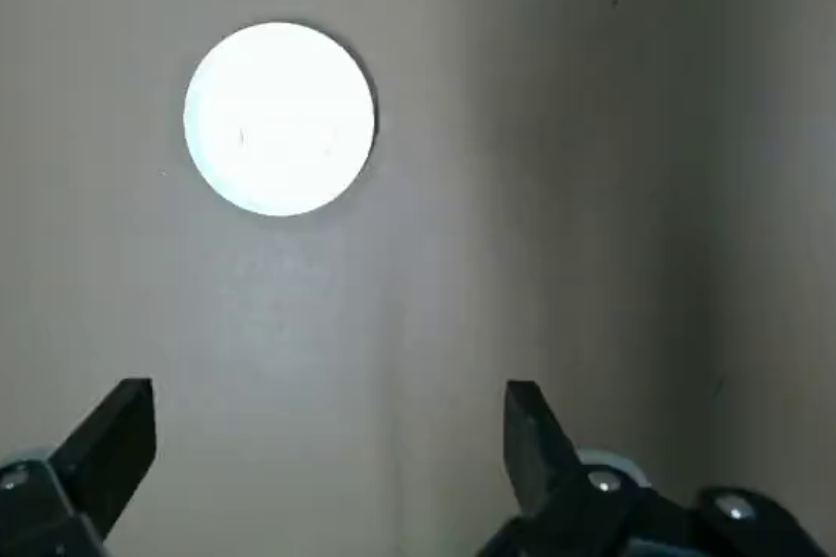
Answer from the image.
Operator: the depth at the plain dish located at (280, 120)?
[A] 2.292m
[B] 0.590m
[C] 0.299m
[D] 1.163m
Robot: [B] 0.590m
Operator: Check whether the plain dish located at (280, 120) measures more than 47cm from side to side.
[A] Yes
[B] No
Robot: [B] No
